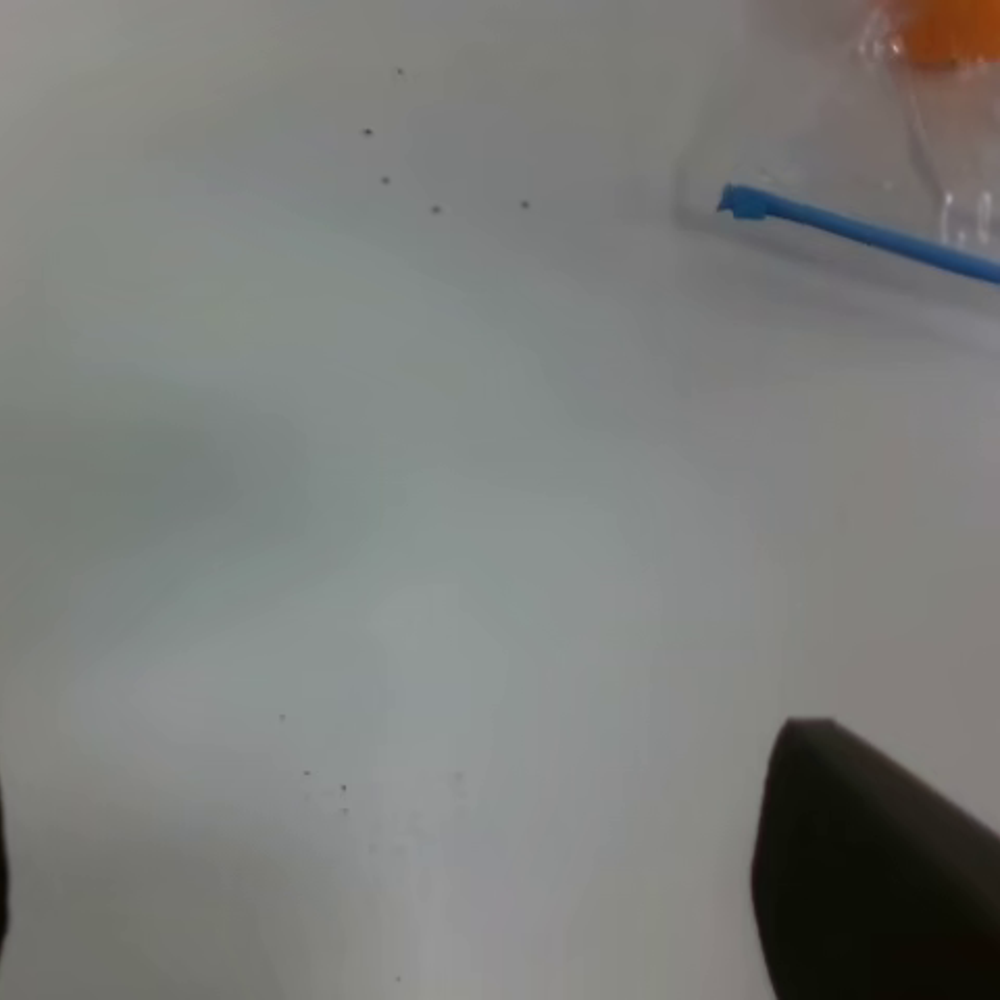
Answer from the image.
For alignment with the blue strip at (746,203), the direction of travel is right.
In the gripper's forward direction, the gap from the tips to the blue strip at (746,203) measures 0.25 meters.
